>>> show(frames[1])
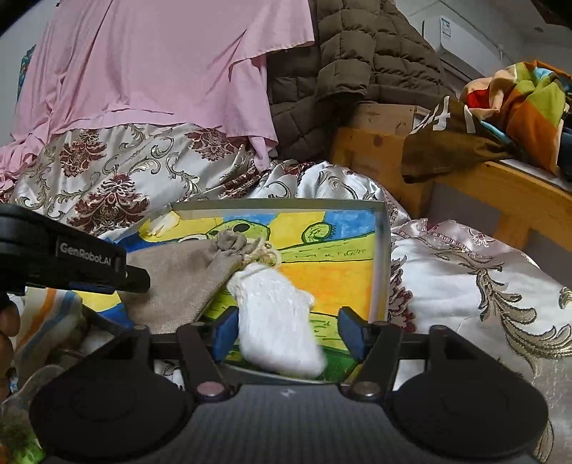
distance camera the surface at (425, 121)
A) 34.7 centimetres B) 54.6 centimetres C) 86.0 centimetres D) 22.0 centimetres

A)

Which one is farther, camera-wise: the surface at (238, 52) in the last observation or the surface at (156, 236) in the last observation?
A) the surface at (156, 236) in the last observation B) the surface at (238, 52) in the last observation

B)

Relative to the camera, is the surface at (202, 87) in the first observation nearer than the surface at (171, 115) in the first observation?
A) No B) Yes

A)

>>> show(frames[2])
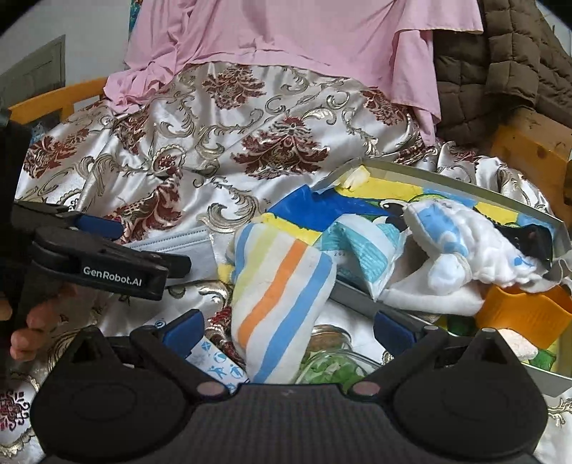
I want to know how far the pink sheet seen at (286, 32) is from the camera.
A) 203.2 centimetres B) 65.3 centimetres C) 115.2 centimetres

B)

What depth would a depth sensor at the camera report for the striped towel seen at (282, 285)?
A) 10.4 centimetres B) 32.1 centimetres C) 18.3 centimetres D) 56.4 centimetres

C)

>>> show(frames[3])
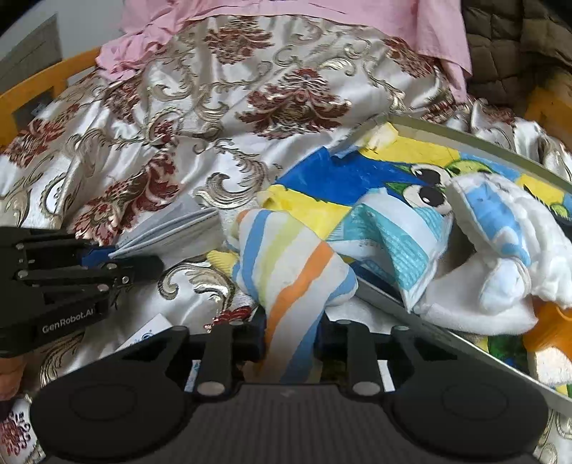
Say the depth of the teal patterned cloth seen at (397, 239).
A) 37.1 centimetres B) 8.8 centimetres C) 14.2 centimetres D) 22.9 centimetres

C)

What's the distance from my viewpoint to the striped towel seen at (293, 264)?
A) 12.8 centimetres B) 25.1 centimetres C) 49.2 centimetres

A)

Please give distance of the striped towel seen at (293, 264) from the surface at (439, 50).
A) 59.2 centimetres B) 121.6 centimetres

A)

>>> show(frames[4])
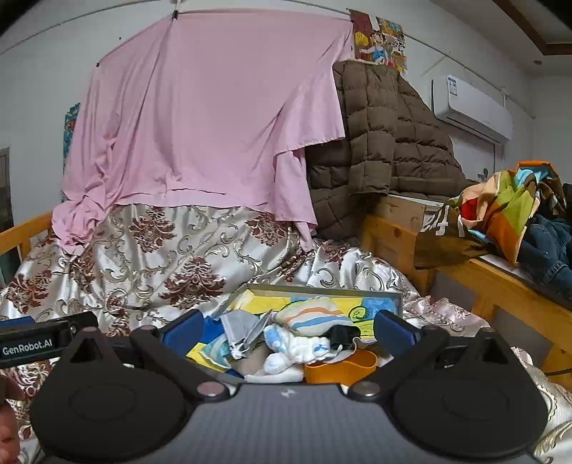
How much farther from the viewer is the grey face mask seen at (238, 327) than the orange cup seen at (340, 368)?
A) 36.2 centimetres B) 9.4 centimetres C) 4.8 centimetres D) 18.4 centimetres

B)

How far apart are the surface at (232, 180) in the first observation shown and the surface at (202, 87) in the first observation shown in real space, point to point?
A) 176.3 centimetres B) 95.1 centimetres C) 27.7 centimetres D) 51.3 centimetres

D)

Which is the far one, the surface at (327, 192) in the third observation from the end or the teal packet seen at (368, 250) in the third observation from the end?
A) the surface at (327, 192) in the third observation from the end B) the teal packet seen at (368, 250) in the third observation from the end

A)

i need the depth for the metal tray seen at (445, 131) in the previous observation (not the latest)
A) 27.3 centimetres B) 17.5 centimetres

A)

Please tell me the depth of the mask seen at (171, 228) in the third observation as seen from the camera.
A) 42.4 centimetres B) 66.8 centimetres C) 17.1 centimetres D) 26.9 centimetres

C)

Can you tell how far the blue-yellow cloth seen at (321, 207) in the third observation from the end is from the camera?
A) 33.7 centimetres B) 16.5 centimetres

A)

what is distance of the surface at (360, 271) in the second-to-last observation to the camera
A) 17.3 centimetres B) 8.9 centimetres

A)

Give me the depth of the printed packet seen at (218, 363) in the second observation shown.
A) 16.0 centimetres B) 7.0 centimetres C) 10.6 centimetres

A)

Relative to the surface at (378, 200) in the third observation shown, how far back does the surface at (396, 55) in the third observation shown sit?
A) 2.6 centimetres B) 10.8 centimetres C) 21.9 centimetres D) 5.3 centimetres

C)

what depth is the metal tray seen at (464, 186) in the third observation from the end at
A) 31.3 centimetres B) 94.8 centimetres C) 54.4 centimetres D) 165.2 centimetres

A)

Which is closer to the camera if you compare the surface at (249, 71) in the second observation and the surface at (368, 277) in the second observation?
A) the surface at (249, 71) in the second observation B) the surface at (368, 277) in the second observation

B)

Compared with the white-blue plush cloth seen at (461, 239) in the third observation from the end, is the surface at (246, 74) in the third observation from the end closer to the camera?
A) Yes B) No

B)

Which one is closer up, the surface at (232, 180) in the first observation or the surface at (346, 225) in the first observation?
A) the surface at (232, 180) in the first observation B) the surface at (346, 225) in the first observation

B)

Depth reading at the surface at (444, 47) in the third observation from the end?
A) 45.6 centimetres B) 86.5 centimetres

A)

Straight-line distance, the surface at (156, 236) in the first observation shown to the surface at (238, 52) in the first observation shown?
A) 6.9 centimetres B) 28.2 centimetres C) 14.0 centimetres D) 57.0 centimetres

D)

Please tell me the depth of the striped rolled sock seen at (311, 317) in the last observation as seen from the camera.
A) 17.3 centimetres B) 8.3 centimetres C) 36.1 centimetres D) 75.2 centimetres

C)

